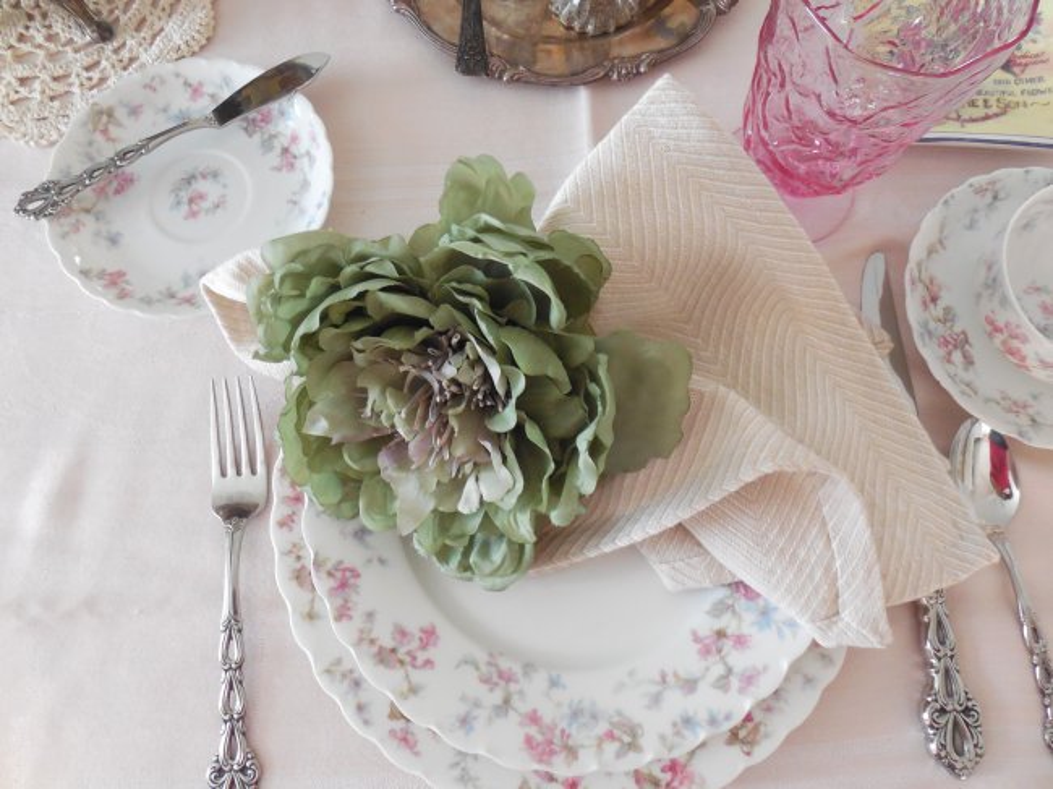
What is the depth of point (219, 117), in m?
0.527
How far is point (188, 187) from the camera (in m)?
0.526
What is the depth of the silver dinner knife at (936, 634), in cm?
41.1
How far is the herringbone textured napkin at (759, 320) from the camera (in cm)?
38.5
